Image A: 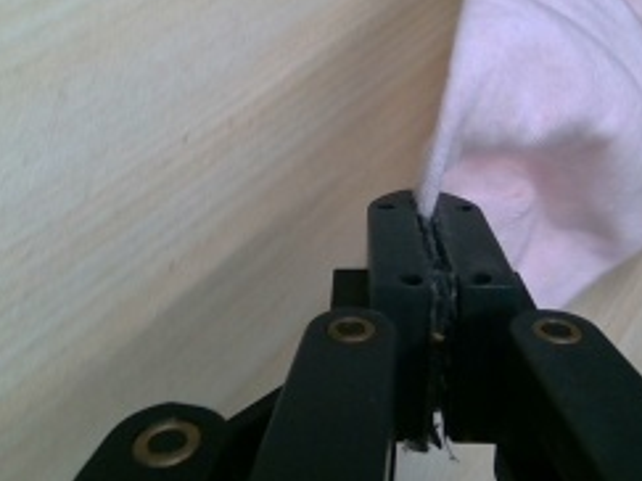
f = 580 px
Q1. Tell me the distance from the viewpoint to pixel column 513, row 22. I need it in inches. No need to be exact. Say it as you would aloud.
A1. Five inches

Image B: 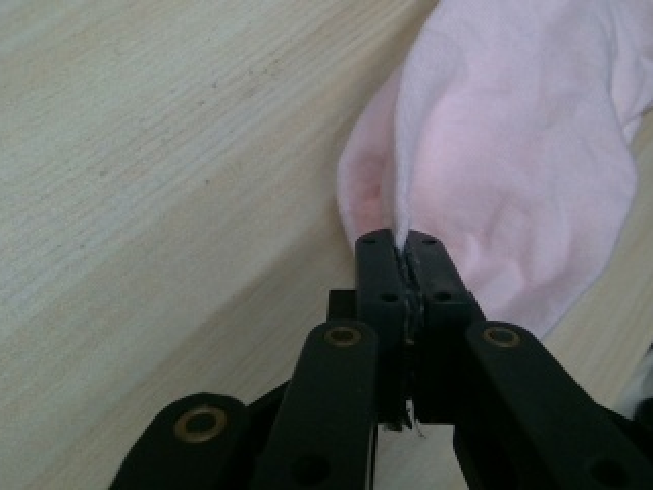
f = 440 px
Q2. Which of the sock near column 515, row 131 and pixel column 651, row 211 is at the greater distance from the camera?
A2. Pixel column 651, row 211

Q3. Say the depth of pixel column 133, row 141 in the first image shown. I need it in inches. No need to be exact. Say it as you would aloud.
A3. Five inches

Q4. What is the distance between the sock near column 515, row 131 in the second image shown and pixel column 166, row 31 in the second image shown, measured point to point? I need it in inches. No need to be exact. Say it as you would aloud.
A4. Four inches

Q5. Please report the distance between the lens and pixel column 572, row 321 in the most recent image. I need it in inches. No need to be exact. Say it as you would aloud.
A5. Five inches

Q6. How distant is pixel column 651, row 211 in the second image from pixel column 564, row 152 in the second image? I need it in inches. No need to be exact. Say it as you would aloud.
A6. Three inches

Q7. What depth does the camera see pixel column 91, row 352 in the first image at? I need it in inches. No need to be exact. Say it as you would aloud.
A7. Four inches

